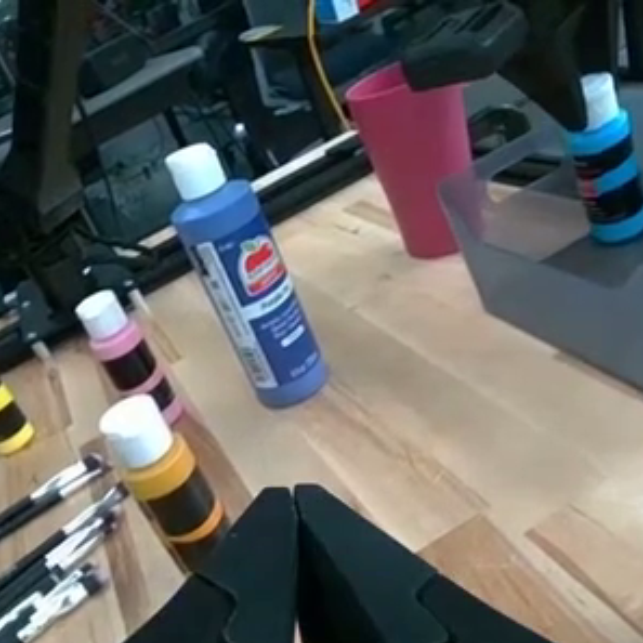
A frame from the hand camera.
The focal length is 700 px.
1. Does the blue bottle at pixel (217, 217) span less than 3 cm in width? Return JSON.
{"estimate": false}
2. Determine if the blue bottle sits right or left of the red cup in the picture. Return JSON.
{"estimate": "left"}
